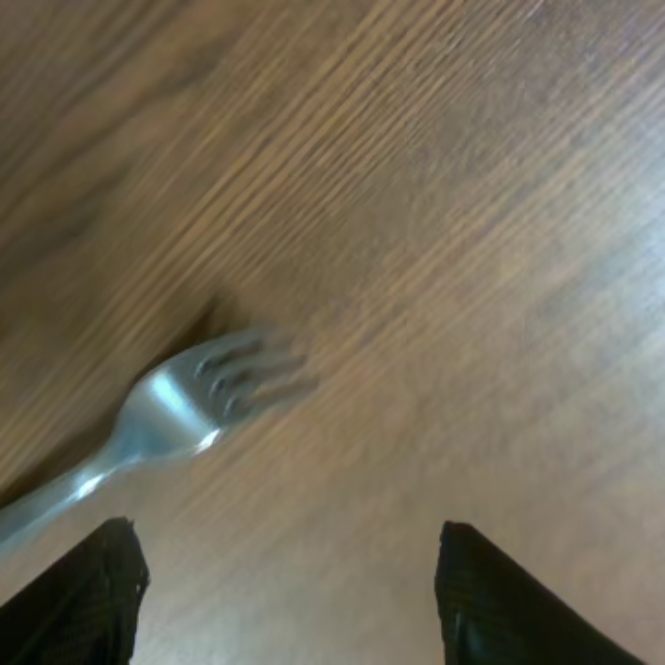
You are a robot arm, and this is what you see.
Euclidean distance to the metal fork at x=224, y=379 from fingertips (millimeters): 77
